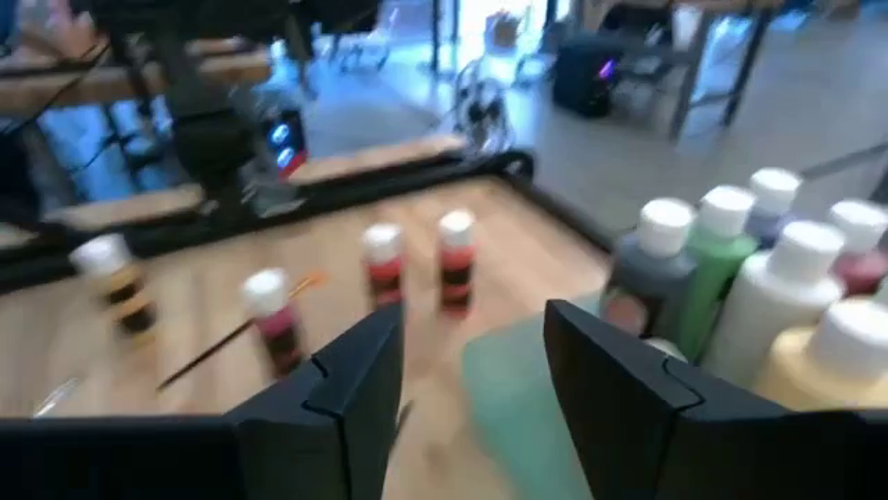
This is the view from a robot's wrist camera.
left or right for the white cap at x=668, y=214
I'd say right.
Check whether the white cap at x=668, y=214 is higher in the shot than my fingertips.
Yes.
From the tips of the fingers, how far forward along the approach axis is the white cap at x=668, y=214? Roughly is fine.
Still 6 inches.
